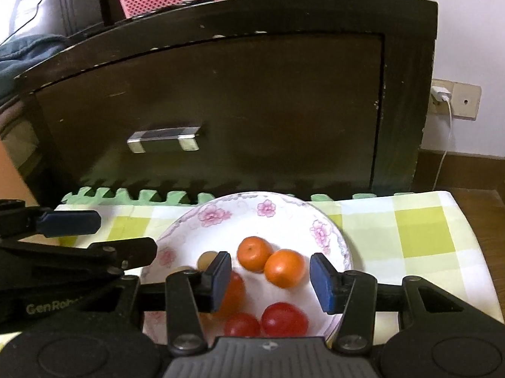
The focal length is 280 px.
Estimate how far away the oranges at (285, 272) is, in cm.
23.0
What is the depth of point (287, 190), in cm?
32.2
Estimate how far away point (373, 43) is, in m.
0.199
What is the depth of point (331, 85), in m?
0.234
